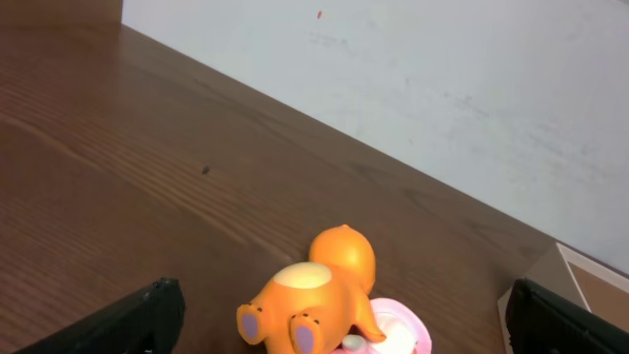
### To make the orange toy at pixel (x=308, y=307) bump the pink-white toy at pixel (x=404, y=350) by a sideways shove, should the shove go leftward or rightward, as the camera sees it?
rightward

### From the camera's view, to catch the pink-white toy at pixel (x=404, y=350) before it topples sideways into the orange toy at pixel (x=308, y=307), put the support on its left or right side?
left

